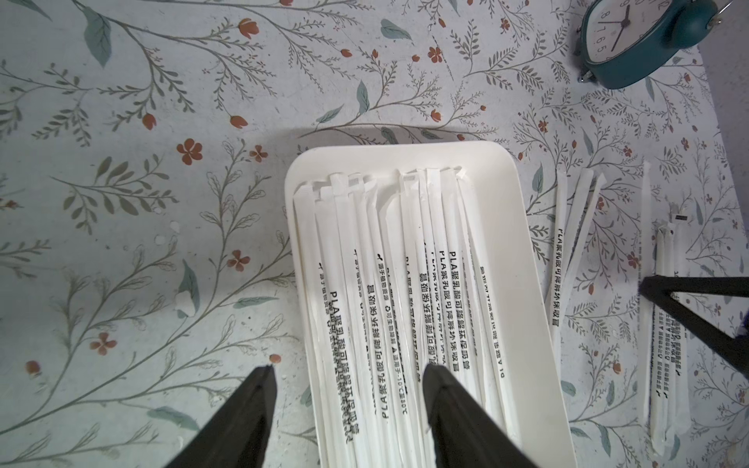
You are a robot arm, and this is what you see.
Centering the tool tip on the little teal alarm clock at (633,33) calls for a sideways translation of 28 cm to the right.
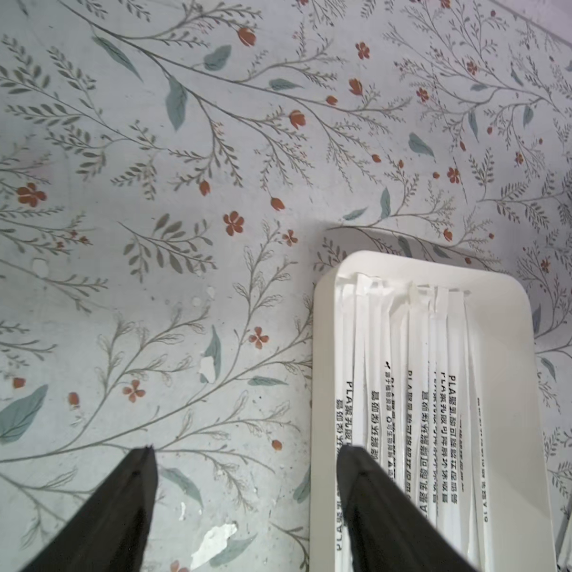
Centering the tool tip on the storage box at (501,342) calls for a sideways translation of 20 cm to the right.
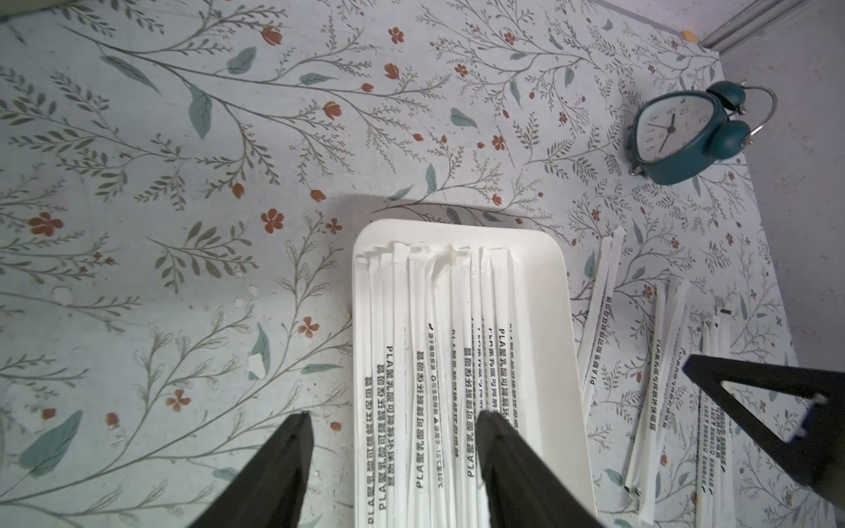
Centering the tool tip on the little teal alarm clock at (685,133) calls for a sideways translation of 31 cm to the right.
